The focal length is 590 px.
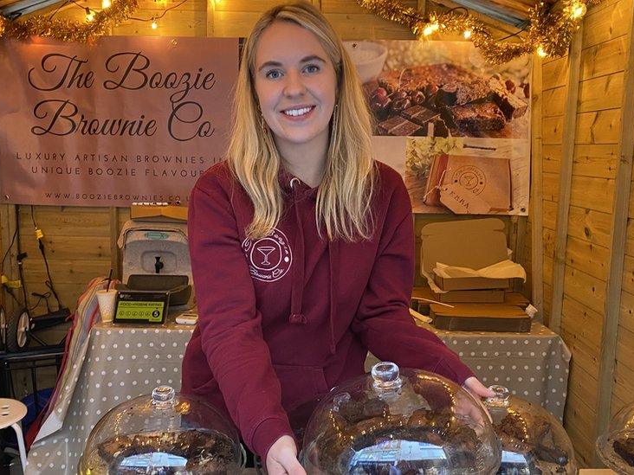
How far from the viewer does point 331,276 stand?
133 cm

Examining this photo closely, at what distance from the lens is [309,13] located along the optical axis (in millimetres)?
1314

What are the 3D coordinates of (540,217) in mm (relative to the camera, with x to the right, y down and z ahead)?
(1141, -102, 3020)

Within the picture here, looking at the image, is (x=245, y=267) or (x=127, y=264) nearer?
(x=245, y=267)

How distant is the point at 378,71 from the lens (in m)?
3.14

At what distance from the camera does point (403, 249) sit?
55.9 inches

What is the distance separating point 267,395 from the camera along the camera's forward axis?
1018 millimetres

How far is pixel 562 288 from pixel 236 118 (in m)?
1.98

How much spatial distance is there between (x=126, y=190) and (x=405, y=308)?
2296mm

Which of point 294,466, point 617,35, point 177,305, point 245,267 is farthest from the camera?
point 177,305

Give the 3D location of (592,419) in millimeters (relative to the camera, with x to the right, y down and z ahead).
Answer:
(1137, 750, 2436)

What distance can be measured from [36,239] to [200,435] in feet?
9.24

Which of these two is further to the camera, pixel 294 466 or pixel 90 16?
pixel 90 16

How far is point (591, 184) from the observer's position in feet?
8.14

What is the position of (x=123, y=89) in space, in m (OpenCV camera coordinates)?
(-1.06, -0.81, 3.20)

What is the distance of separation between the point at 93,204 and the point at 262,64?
2.29m

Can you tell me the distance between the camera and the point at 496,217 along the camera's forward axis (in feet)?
10.8

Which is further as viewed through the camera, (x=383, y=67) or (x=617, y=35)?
(x=383, y=67)

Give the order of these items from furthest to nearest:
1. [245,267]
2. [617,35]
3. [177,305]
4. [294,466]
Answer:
[177,305] → [617,35] → [245,267] → [294,466]

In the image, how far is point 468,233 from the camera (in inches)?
122

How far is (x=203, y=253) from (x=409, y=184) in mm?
2137

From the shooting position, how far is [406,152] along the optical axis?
3.21m

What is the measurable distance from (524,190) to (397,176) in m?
1.93
